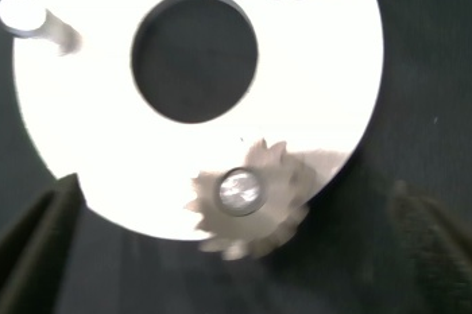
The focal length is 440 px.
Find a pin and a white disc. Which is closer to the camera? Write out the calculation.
Pin: pixel (240, 190), depth ≈ 13.5 cm
White disc: pixel (336, 84), depth ≈ 15.9 cm
Compare the depths: 13.5 < 15.9
Answer: pin
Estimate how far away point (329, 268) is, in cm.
17.0
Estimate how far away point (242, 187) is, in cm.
13.6
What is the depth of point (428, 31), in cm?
16.2
